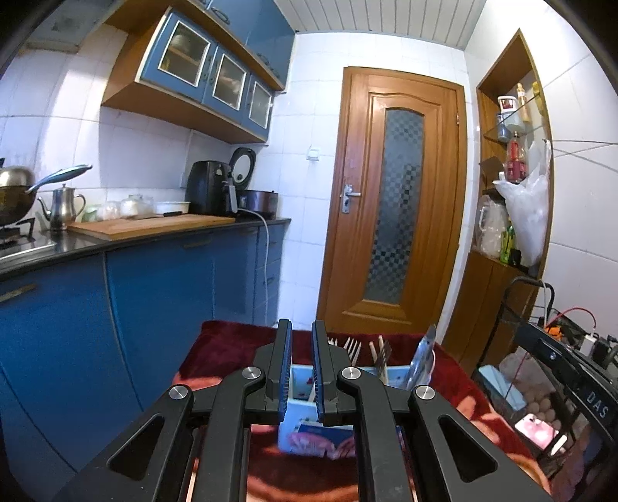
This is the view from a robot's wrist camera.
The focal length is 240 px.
> Find the distance between the spot at <433, 160> and the camera.
1.23 meters
> distance camera the spot at <271, 177>
1.56 meters
> what is distance of the spot at <176, 185> to the camera
1.17 meters
> Which is closest to the camera between the spot at <447, 252> and the spot at <282, 267>?
The spot at <447, 252>
> Find the distance between the spot at <346, 141> and the camera.
1.35 meters
